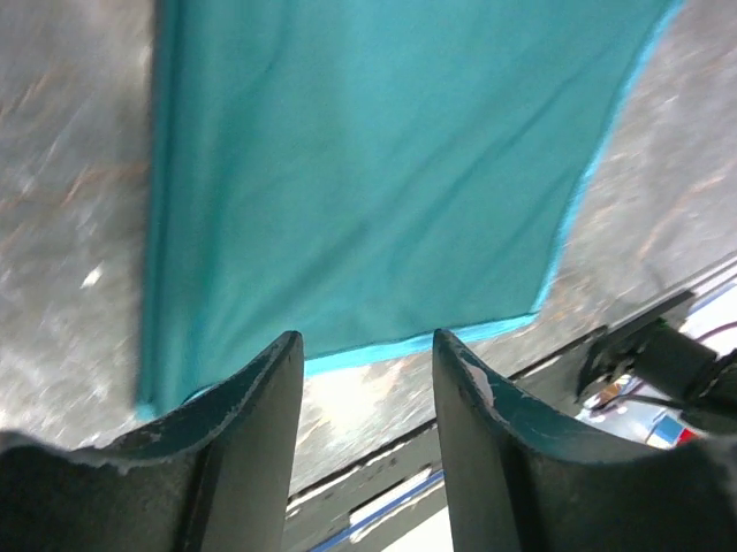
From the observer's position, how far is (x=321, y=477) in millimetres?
278

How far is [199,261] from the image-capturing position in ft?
0.54

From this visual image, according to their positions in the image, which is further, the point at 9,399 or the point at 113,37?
the point at 9,399

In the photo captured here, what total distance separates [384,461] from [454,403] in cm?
22.4

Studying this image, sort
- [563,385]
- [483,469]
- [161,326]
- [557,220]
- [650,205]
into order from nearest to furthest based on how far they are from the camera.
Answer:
[483,469], [161,326], [557,220], [650,205], [563,385]

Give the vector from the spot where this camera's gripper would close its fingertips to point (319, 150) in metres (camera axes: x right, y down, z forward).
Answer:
(-0.016, -0.063, 0.024)

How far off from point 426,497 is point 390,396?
0.14 meters

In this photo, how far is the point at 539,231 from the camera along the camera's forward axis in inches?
11.17

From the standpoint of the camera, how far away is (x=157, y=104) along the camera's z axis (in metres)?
0.14

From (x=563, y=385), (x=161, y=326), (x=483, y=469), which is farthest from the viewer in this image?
(x=563, y=385)

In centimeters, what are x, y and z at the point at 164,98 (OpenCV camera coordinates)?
(-5.6, -4.9, 13.6)

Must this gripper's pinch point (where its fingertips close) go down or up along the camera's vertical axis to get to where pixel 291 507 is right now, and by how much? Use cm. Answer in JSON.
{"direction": "down", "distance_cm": 10.9}

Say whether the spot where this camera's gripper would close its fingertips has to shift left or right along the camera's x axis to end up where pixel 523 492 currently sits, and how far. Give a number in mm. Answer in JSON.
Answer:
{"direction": "right", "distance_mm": 20}

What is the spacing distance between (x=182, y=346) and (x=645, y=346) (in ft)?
1.49

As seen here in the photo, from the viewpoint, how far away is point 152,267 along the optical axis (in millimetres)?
157

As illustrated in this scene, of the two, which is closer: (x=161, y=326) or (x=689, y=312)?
(x=161, y=326)

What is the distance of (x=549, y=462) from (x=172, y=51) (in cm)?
13.3

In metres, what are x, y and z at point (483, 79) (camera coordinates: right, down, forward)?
(0.047, -0.080, 0.202)

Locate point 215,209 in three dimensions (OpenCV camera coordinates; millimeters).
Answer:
(-49, -21, 160)

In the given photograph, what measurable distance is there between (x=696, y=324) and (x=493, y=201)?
55.1 cm

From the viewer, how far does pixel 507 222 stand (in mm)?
261

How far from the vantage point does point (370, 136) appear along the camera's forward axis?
183mm

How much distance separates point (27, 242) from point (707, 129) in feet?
1.40

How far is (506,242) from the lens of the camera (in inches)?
10.62

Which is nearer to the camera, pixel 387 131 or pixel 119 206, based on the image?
pixel 119 206

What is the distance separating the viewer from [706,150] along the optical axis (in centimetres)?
38.4

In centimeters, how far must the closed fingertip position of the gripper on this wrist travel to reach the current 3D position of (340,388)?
10.6
